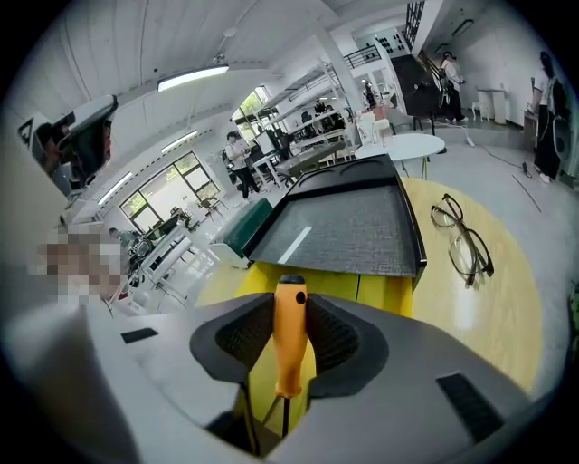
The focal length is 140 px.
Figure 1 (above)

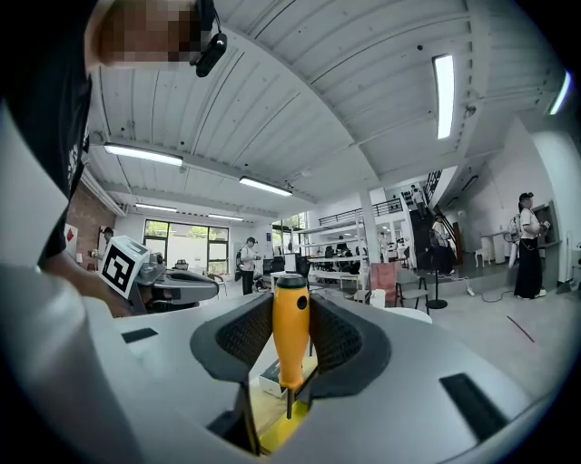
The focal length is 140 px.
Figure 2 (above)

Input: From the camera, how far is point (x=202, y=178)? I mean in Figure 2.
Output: 2.722 m
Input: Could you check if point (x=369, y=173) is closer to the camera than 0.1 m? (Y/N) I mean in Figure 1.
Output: N
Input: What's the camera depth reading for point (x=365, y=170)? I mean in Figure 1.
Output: 0.205 m
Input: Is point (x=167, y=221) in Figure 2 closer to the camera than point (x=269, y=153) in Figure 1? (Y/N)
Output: N
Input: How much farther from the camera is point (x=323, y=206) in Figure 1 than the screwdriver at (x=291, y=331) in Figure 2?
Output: 0.118 m
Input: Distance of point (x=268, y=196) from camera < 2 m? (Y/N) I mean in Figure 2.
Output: N
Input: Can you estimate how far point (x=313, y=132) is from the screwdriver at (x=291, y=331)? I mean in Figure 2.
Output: 2.320 m
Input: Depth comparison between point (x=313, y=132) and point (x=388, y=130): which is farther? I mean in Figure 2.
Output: point (x=313, y=132)
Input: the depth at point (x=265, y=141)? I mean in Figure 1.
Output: 2.454 m
